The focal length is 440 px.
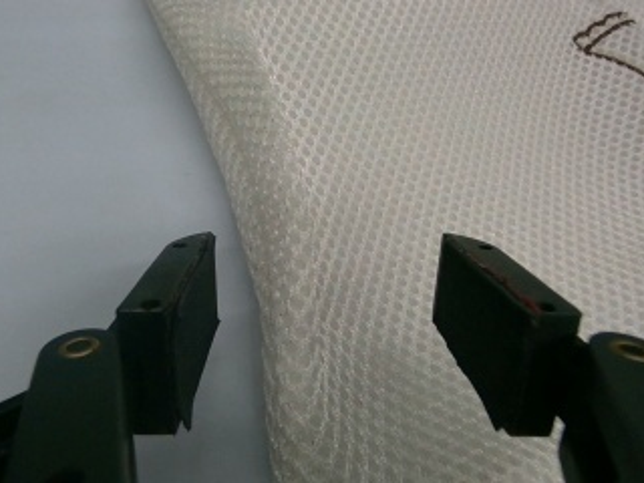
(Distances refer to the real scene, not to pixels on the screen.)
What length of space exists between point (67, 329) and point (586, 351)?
0.115 m

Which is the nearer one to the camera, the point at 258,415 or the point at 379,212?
the point at 258,415

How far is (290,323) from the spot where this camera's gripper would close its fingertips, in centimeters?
1.8

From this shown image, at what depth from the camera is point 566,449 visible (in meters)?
0.070

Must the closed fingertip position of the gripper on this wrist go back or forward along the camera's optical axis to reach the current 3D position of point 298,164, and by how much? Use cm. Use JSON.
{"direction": "forward", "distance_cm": 3.2}

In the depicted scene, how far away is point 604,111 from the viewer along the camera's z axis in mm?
196

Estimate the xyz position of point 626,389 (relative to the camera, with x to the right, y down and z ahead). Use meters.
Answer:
(0.040, 0.020, 0.061)

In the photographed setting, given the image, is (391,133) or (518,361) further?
(391,133)

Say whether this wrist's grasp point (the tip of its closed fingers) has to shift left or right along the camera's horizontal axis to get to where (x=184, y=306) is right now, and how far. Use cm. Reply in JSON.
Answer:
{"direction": "left", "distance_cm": 2.3}

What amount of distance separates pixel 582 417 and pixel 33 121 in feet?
0.527

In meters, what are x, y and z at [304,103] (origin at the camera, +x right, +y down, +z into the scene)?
(-0.007, -0.050, 0.160)

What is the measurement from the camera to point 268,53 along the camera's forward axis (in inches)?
6.46

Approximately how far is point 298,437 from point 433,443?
0.034m

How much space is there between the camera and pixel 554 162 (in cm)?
18.0

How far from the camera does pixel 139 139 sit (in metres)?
0.139

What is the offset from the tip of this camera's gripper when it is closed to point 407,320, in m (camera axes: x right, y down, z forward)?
(0.023, 0.014, 0.006)

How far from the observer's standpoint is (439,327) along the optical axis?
0.099 meters

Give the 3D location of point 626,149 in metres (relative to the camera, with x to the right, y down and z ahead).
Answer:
(0.125, -0.038, 0.190)

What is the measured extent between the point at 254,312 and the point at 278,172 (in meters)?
0.044

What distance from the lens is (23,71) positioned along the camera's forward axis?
0.462 ft

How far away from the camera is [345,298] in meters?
0.130

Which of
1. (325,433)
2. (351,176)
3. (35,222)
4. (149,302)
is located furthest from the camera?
(351,176)

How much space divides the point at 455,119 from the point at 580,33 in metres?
0.090

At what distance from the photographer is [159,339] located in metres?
0.066

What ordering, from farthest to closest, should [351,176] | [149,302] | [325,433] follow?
[351,176] > [325,433] > [149,302]

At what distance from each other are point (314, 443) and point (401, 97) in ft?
0.431

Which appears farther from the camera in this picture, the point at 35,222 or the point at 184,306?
the point at 35,222
